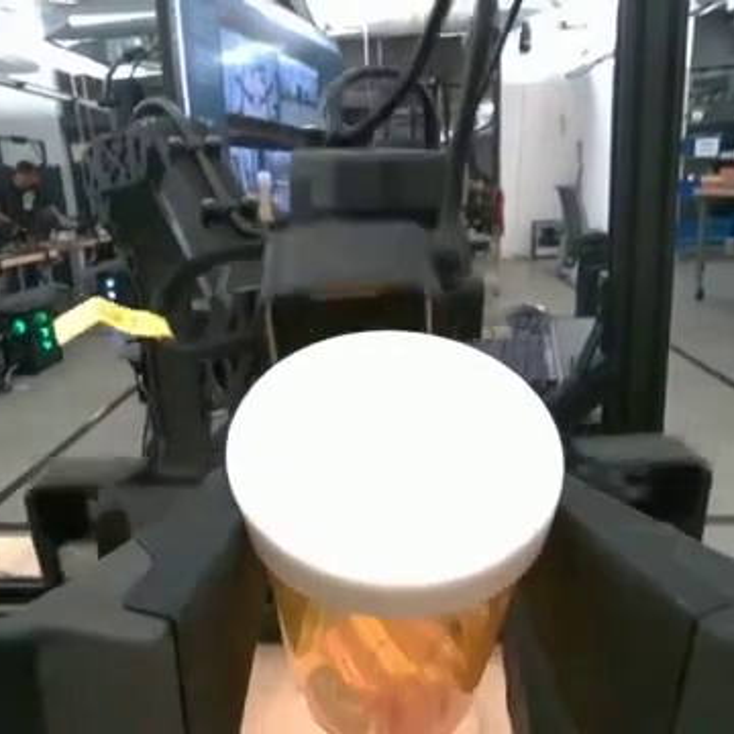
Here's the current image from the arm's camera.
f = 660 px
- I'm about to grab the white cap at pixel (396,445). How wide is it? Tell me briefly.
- Width-wise, the white cap at pixel (396,445) comes in at 42 millimeters.
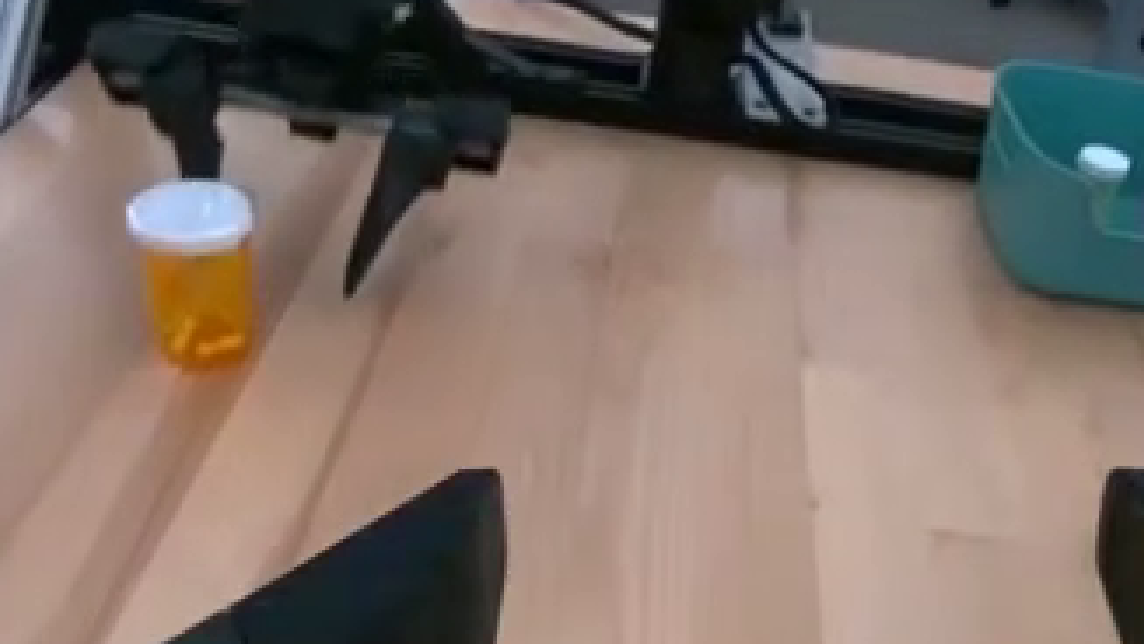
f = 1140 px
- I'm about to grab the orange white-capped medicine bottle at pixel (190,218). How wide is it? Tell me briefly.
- Width-wise, the orange white-capped medicine bottle at pixel (190,218) comes in at 39 millimeters.
